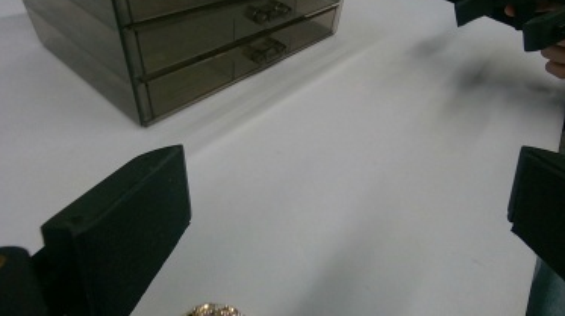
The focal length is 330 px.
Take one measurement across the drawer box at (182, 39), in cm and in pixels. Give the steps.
True size: about 23.9 cm
Edge pixels: (40, 39), (321, 39)
Apparent size = 321 - 40 = 281 px
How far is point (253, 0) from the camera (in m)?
0.241
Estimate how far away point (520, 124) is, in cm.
31.6
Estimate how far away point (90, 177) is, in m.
0.187
